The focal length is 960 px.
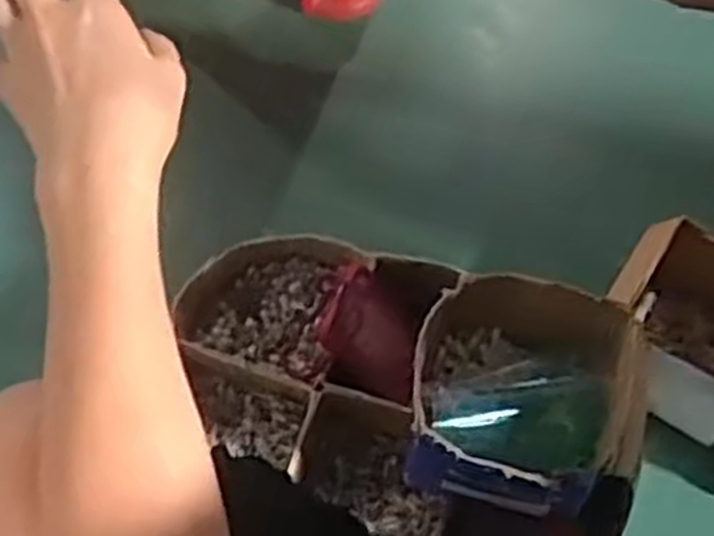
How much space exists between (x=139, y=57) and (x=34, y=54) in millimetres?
46

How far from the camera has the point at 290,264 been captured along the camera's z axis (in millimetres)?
876

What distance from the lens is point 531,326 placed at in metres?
0.730

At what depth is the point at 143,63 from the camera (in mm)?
437

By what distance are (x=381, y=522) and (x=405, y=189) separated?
0.384m

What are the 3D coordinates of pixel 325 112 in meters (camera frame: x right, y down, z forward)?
(-0.035, -0.171, 1.066)

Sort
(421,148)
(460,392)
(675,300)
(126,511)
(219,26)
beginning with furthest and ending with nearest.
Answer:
(219,26)
(421,148)
(675,300)
(460,392)
(126,511)

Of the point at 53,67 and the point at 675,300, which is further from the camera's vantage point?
the point at 675,300

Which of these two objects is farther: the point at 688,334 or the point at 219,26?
the point at 219,26

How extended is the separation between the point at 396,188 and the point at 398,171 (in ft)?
0.066

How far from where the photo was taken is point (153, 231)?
1.338 ft

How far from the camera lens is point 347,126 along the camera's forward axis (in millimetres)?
1060

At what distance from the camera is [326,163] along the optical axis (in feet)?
3.386

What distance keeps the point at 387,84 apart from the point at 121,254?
0.741 metres

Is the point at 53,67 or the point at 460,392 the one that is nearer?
the point at 53,67

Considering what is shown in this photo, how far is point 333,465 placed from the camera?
83.9cm

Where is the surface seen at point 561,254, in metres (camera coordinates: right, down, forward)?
(0.230, -0.014, 1.091)

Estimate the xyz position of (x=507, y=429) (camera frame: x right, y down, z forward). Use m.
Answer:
(0.104, 0.111, 0.665)

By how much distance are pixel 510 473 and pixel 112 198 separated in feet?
1.110

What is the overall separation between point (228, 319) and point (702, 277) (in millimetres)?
435

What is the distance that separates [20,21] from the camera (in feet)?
1.434

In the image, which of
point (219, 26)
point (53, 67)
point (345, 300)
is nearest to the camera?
point (53, 67)

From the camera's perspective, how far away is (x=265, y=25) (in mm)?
1133
